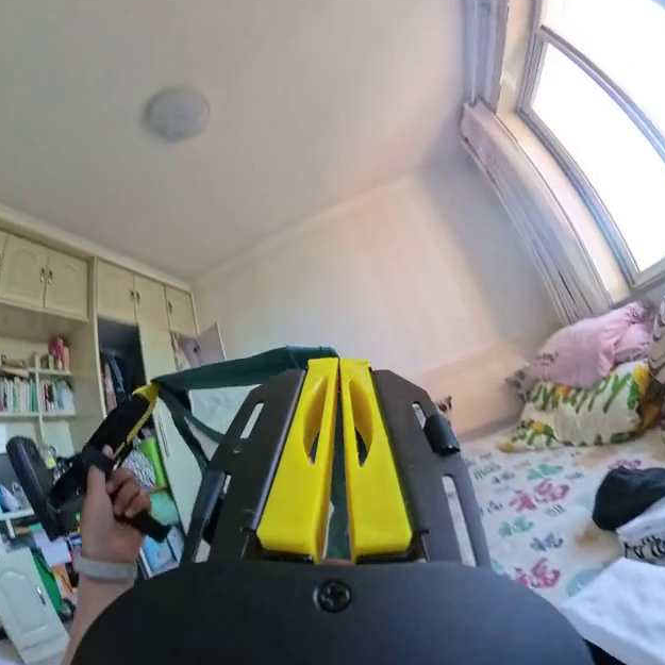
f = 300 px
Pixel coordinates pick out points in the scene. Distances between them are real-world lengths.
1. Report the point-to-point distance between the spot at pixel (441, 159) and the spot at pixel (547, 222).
1.25 metres
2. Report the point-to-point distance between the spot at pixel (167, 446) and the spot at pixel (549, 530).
2.36 metres
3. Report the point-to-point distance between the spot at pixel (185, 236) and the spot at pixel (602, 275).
2.93 metres
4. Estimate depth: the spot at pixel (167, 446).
1.98 metres
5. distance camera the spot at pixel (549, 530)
0.50 metres
